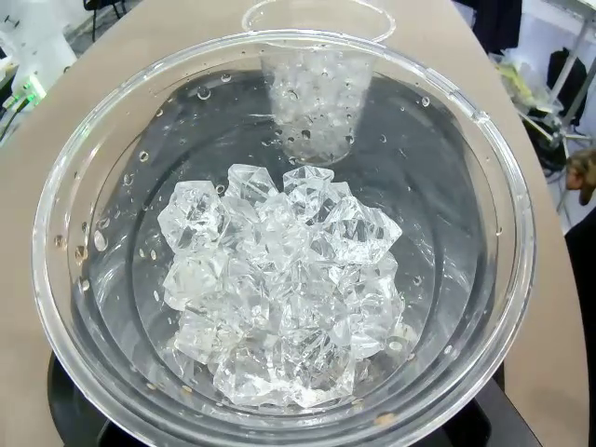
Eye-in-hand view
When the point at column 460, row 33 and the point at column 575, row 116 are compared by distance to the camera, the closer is the point at column 460, row 33.
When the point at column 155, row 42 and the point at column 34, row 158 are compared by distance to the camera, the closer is the point at column 34, row 158.
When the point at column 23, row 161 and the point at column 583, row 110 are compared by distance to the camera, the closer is the point at column 23, row 161.
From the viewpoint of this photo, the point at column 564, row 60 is 168.0 cm away.
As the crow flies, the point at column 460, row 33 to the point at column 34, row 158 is 61.2 cm.
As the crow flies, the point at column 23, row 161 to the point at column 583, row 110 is 244.4 cm.
